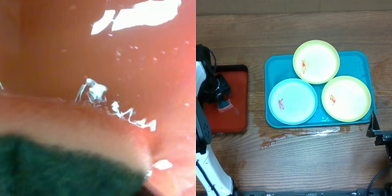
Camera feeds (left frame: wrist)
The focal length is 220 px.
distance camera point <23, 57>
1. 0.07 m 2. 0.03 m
1

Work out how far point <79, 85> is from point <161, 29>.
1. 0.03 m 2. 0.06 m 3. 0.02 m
1

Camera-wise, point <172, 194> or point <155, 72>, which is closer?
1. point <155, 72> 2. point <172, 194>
1

